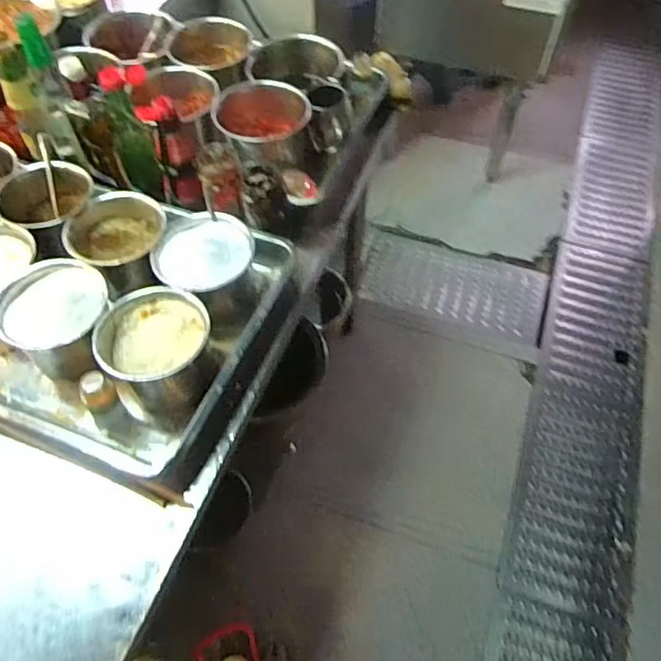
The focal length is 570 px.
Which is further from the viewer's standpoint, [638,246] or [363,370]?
[638,246]

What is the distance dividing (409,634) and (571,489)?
0.53 m

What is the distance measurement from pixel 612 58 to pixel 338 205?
1829 millimetres

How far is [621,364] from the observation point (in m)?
1.60

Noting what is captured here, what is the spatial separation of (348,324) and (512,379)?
477 millimetres

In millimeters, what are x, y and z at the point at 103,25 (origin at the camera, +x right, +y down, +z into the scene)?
(-414, -555, 1044)

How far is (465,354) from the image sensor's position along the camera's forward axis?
1633 millimetres

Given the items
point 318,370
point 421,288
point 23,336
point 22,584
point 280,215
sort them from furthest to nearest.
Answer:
point 421,288 → point 318,370 → point 280,215 → point 23,336 → point 22,584

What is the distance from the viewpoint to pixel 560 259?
1782 millimetres

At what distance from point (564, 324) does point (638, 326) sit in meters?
0.20

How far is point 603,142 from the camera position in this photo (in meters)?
2.04

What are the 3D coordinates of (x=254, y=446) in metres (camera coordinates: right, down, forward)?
(-0.164, 0.251, 1.238)

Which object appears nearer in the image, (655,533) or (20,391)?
(20,391)

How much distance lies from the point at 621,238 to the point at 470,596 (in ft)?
3.96

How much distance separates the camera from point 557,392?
1541 millimetres

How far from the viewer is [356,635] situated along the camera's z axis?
1.26 metres

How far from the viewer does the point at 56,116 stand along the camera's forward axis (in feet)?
2.83

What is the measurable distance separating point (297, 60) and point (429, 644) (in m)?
1.22

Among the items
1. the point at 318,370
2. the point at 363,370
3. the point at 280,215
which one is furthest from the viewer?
the point at 363,370

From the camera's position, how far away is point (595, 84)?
2.14m

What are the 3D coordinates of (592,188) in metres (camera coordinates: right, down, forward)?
(0.888, -0.481, 1.938)

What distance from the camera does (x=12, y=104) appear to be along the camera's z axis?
85.3cm

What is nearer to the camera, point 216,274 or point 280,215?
point 216,274
